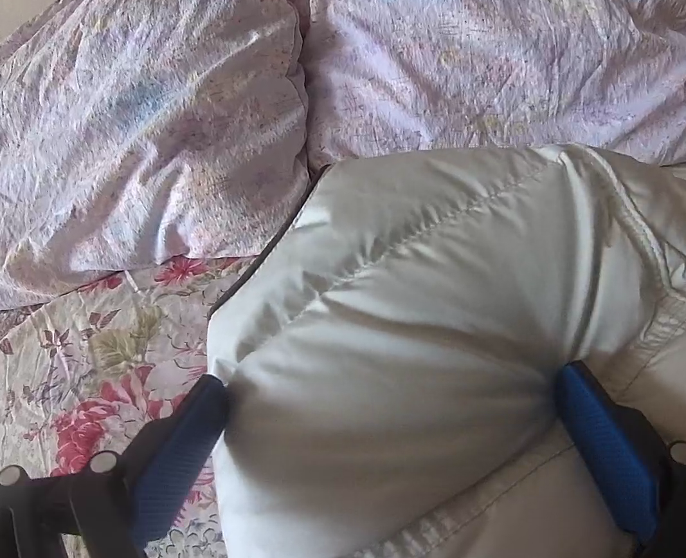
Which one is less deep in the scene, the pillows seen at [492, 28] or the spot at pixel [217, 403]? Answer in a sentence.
In the depth comparison of the pillows seen at [492, 28] and the spot at pixel [217, 403], the closer one is the spot at pixel [217, 403].
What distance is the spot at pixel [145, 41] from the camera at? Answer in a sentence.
From where the picture was taken, the spot at pixel [145, 41] is about 0.266 m away.
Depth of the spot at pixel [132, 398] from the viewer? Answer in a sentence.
The depth of the spot at pixel [132, 398] is 0.220 m.
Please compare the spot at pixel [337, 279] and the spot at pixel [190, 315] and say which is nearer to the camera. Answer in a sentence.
The nearer to the camera, of the spot at pixel [337, 279] and the spot at pixel [190, 315], is the spot at pixel [337, 279].
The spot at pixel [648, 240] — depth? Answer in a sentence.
The distance between the lens and the spot at pixel [648, 240] is 0.106 m.
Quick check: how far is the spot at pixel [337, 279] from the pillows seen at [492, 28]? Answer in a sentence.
The distance from the spot at pixel [337, 279] to the pillows seen at [492, 28] is 0.284 m.
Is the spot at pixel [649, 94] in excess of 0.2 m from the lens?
yes
